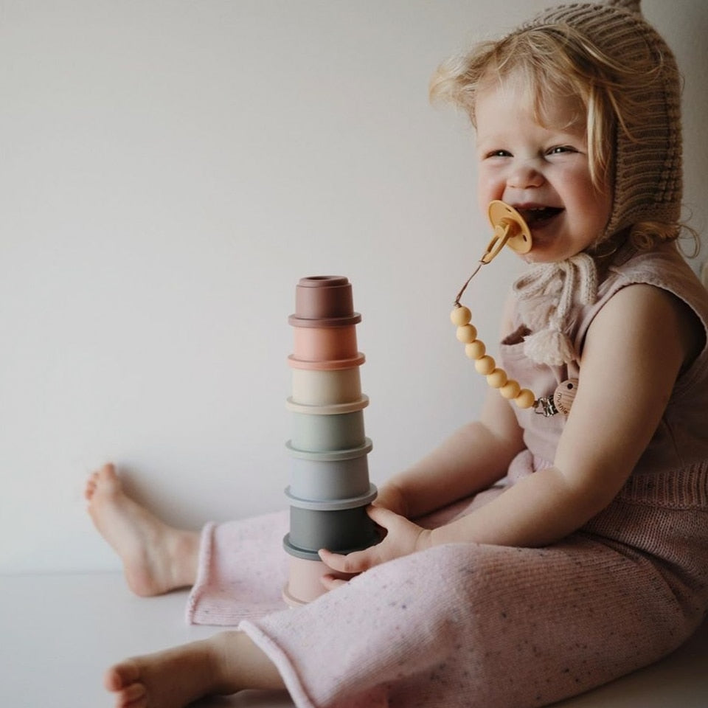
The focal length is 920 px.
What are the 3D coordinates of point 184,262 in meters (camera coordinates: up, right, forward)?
(0.12, -0.22, 1.21)

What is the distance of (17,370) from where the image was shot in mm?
1236

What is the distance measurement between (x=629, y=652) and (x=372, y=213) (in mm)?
604

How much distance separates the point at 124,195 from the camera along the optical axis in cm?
119

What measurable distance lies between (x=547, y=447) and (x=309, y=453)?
0.29m

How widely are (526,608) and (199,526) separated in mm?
563

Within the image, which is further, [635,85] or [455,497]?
[455,497]

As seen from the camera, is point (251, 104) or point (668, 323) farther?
point (251, 104)

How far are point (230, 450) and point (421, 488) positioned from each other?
0.29 meters

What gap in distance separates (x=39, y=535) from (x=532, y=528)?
27.9 inches

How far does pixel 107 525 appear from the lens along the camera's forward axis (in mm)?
1205

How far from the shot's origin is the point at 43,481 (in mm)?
1265

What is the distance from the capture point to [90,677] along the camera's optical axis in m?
0.95

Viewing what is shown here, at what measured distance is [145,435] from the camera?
1.26 m

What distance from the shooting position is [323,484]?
97 cm

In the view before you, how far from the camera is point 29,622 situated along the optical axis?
109cm

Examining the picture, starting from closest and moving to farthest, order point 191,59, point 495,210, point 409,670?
point 409,670 → point 495,210 → point 191,59

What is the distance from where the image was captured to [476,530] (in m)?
0.95

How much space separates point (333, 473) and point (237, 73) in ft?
1.73

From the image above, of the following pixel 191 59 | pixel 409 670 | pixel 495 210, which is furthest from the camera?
pixel 191 59

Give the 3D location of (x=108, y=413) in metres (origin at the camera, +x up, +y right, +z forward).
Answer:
(-0.08, -0.33, 1.25)

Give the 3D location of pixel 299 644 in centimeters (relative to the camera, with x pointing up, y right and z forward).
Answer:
(-26, -5, 84)
